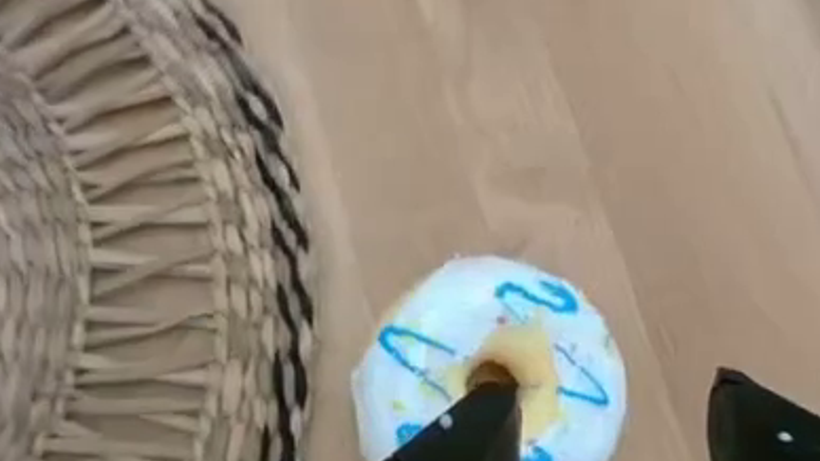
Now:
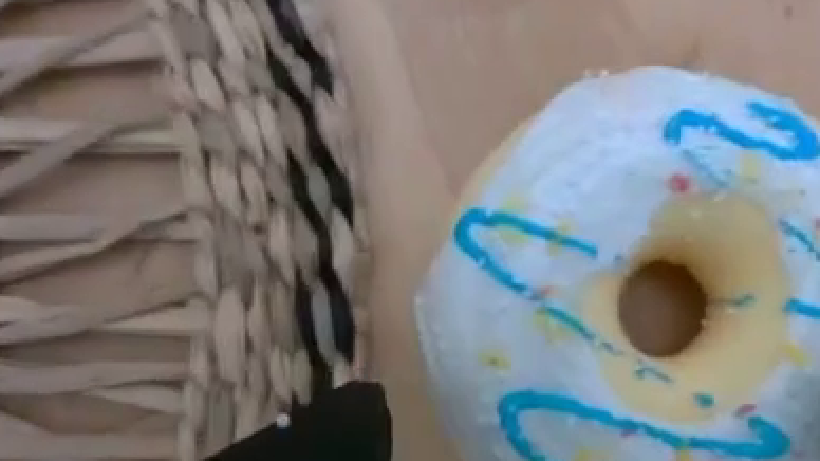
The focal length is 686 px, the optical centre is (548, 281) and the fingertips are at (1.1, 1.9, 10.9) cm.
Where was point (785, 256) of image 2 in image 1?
[556, 362]
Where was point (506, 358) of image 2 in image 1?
[403, 405]
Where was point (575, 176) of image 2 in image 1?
[445, 312]
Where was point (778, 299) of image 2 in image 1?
[553, 385]
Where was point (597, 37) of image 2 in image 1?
[467, 231]
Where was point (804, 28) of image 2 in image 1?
[586, 232]
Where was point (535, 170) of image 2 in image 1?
[423, 307]
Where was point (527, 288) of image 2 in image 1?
[416, 370]
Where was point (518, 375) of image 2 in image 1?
[409, 415]
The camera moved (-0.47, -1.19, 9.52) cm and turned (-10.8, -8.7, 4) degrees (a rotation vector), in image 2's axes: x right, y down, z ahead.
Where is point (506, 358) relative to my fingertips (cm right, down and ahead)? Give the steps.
Same point in image 1: (403, 405)
Lens distortion: small
Without the rotation = (403, 405) rotated by (10.8, 8.7, -4) degrees = (515, 279)
Disparity in y = 279 − 358 = -79 px
Pixels from centre = 279 − 281 = -2 px
Depth = (focal length × move down − pixels from centre × move ahead) / disparity = (686 × (-1.19) − (-2) × 9.52) / (-79) = (-816.34 − (-19.04)) / (-79) = -797.3 / (-79) = 10.1 cm
Right of the camera = (x − centre x) × depth / focal length = (506 − 548) × 10.1 / 686 = -0.6 cm
Down from the camera = (y − centre y) × depth / focal length = (358 − 281) × 10.1 / 686 = 1.1 cm
From the fingertips = (right, down, depth) − fingertips = (-0.6, 1.1, 10.1) − (1.1, 1.9, 10.9) = (-1.7, -0.8, -0.8) cm
Would the fingertips close on that exact spot? yes
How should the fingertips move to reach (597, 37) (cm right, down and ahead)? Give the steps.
Same point in image 1: (467, 231)
Lens distortion: small
Without the rotation = (467, 231) rotated by (10.8, 8.7, -4) degrees = (563, 101)
Disparity in y = 101 − 37 = 64 px
Pixels from centre = 101 − 281 = -180 px
Depth = (focal length × move down − pixels from centre × move ahead) / disparity = (686 × (-1.19) − (-180) × 9.52) / 64 = (-816.34 − (-1713.6)) / 64 = 897.26 / 64 = 14.0 cm
Right of the camera = (x − centre x) × depth / focal length = (597 − 548) × 14.0 / 686 = 1.0 cm
Down from the camera = (y − centre y) × depth / focal length = (37 − 281) × 14.0 / 686 = -5.0 cm
From the fingertips = (right, down, depth) − fingertips = (1.0, -5.0, 14.0) − (1.1, 1.9, 10.9) = (-0.1, -6.9, 3.1) cm
Would the fingertips close on that exact spot? no
